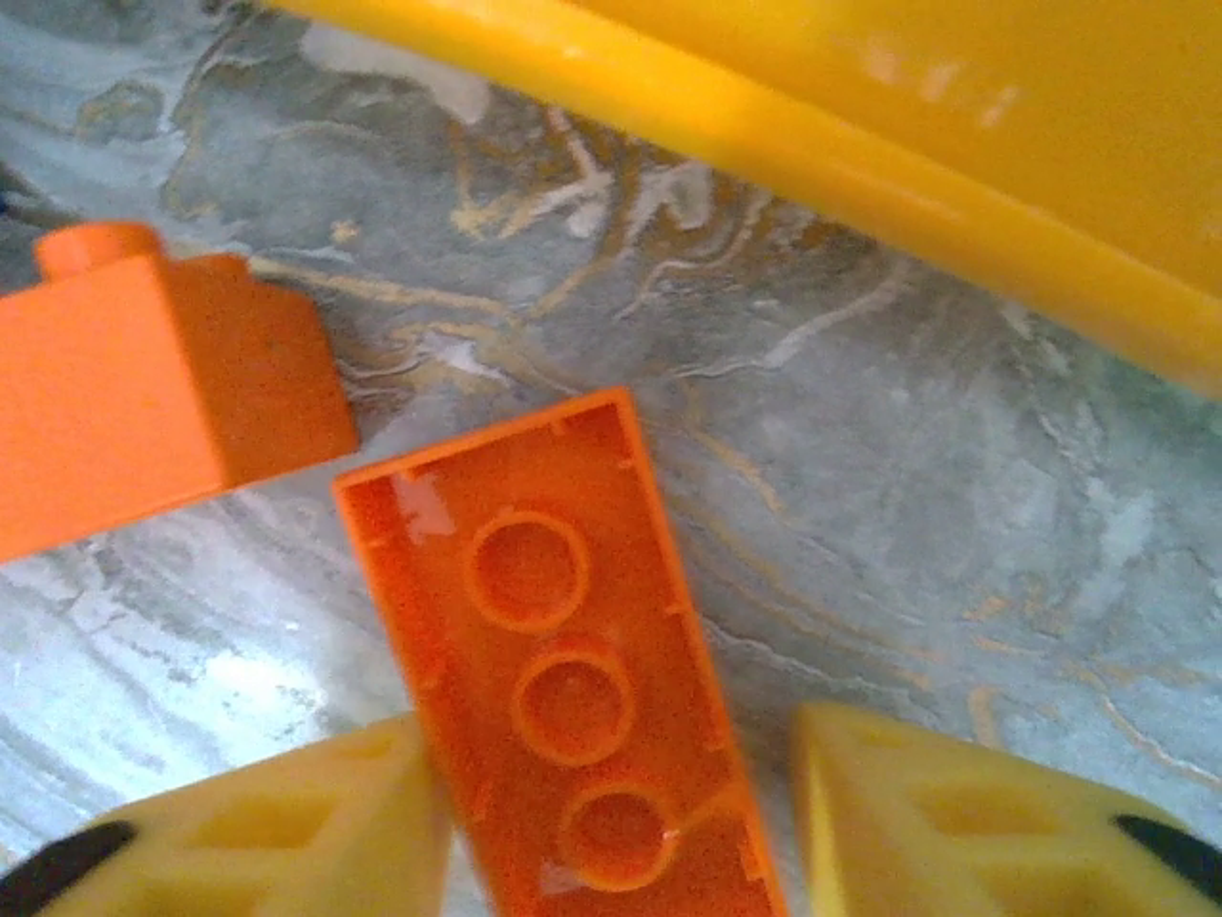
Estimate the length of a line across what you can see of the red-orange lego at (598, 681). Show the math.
True span ≈ 3.2 cm
Opposite edges: (428, 734), (705, 648)
Apparent span = √((705 − 428)² + (734 − 648)²) = 290 px
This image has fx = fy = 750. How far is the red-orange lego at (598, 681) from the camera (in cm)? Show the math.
Distance = focal length × true span / apparent span = 750 × 3.2 / 290 = 8.3 cm
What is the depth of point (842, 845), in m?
0.074
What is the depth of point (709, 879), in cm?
9.3
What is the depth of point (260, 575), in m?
0.091
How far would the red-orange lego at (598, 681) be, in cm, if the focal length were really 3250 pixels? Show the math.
Distance = focal length × true span / apparent span = 3250 × 3.2 / 290 = 35.9 cm
